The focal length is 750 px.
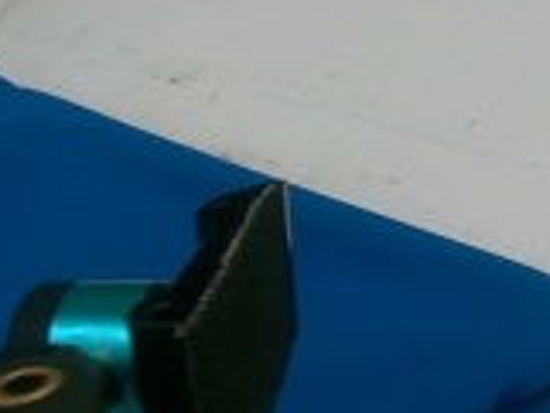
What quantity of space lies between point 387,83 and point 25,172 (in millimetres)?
158

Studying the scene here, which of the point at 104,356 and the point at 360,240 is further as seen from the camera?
the point at 360,240

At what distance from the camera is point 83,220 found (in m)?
0.304

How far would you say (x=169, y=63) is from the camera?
15.15 inches

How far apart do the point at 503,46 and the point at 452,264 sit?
12.8 cm

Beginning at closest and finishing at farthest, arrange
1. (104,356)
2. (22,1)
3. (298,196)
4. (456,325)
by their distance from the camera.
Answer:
(104,356) < (456,325) < (298,196) < (22,1)

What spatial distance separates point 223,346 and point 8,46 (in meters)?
0.410

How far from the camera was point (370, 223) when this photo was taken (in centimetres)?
24.7

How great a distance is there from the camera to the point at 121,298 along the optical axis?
9.0cm

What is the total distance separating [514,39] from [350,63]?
0.239 feet

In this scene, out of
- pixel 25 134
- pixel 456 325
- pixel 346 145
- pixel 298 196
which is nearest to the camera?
pixel 456 325

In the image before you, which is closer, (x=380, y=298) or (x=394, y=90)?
(x=380, y=298)

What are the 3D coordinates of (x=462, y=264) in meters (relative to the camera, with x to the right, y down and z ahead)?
(0.057, 0.018, 0.219)

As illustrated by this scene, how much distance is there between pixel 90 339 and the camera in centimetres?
8.6

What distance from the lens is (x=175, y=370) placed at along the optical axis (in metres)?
0.077

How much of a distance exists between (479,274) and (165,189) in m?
0.136

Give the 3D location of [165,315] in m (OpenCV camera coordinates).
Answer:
(-0.011, 0.011, 0.080)

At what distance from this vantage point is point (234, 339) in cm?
8.8

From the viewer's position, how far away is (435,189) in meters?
0.257

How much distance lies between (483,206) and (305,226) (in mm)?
61

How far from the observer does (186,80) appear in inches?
14.44

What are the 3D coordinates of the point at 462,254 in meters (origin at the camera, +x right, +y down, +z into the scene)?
(0.058, 0.015, 0.222)

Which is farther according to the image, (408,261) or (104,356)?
(408,261)
